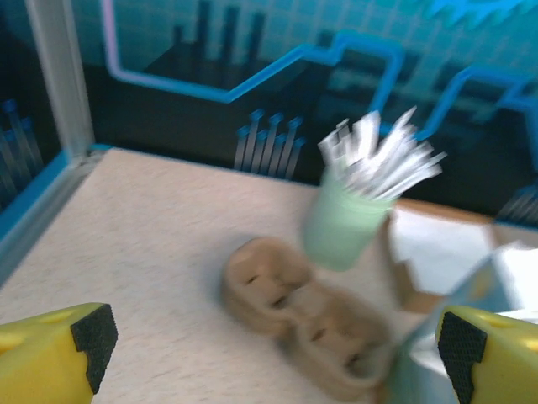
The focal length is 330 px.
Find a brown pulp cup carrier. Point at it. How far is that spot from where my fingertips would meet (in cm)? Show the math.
Where the fingertips would meet: pixel (273, 321), depth: about 9.3 cm
Brown pulp cup carrier: pixel (334, 338), depth: about 40.1 cm
Ahead = object depth - fingertip depth = 40.1 - 9.3 = 30.8 cm
Right of the fingertips: about 8.0 cm
Down from the fingertips: about 13.4 cm
Straight-line distance = sqrt(ahead^2 + right^2 + down^2) = sqrt(30.8^2 + 8.0^2 + 13.4^2) = 34.5 cm
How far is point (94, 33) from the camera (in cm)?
53.5
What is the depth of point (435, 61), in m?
0.540
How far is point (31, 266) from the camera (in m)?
0.435
